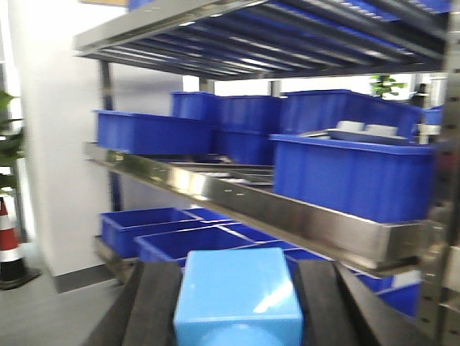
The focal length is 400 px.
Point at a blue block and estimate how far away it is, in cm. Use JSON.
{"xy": [240, 332], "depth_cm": 8.6}
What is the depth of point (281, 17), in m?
1.163
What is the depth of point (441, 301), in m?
0.755
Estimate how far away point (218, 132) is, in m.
1.940
